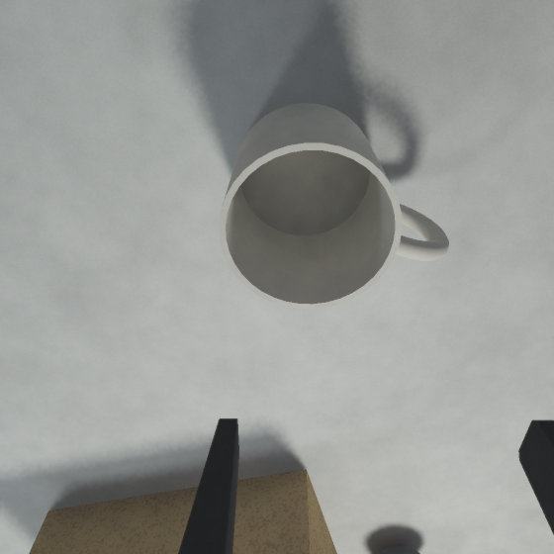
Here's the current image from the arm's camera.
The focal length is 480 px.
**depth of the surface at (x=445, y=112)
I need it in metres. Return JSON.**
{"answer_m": 0.267}

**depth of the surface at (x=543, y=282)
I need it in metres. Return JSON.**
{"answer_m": 0.322}

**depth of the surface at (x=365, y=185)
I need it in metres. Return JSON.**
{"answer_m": 0.285}

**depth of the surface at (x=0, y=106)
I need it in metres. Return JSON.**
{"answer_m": 0.269}

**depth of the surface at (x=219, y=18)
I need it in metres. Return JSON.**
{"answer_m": 0.245}

